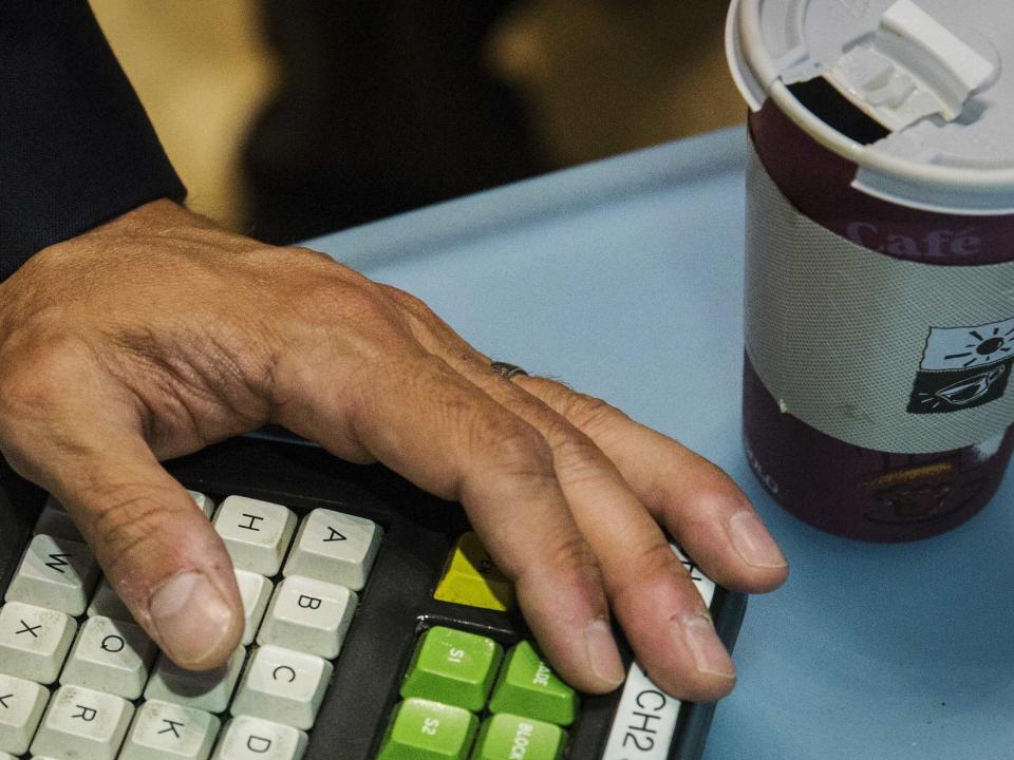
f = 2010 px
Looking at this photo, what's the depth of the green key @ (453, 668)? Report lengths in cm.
roughly 35.6 centimetres
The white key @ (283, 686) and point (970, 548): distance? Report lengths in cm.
roughly 14.2 centimetres
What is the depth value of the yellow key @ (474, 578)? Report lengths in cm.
roughly 37.2 centimetres
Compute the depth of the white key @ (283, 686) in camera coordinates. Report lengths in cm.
roughly 35.8 centimetres
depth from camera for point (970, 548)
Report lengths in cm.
roughly 40.3 centimetres
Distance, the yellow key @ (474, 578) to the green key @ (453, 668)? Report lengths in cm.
roughly 2.2 centimetres
